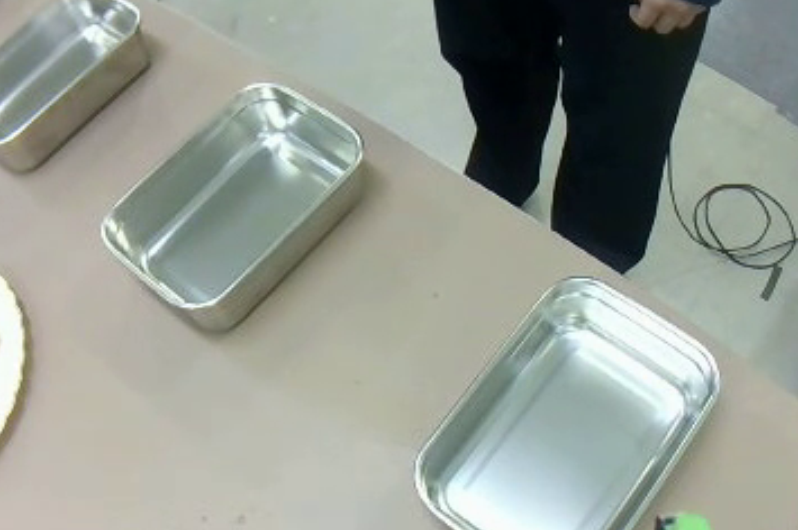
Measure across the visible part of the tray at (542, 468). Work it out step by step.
Actual span ~ 13.6 cm
Edges: (487, 370), (652, 494)
Span in pixels = sqrt((652 - 487)**2 + (494 - 370)**2) = 206 px
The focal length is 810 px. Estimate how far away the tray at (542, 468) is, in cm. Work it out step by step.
Depth = focal length * actual span / span in pixels = 810 * 13.6 / 206 = 53.5 cm
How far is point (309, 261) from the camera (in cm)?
60.1
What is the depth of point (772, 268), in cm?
155.8
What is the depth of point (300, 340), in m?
0.576
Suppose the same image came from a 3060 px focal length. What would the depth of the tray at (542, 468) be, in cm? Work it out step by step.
Depth = focal length * actual span / span in pixels = 3060 * 13.6 / 206 = 202.0 cm
